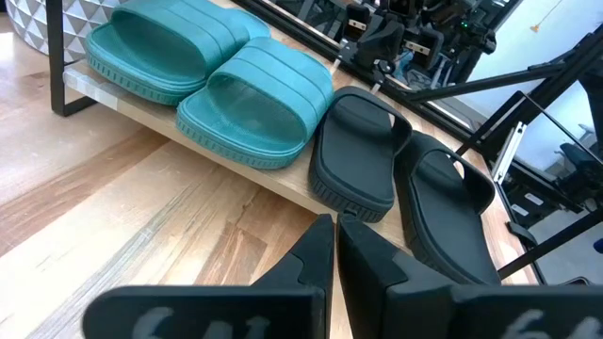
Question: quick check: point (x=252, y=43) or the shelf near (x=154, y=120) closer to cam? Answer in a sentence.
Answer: In the comparison between point (x=252, y=43) and the shelf near (x=154, y=120), the closer to the camera is the shelf near (x=154, y=120).

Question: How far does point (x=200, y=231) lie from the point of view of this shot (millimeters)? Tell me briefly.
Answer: In camera coordinates, point (x=200, y=231) has a depth of 244 millimeters.

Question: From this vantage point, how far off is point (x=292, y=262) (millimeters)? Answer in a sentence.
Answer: In this image, the depth of point (x=292, y=262) is roughly 69 millimeters.

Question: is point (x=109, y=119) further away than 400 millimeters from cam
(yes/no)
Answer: No.

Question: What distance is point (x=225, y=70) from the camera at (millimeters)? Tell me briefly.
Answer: Point (x=225, y=70) appears at a camera distance of 251 millimeters.

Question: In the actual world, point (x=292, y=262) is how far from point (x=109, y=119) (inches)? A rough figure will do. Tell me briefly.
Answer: The distance from point (x=292, y=262) to point (x=109, y=119) is 11 inches.

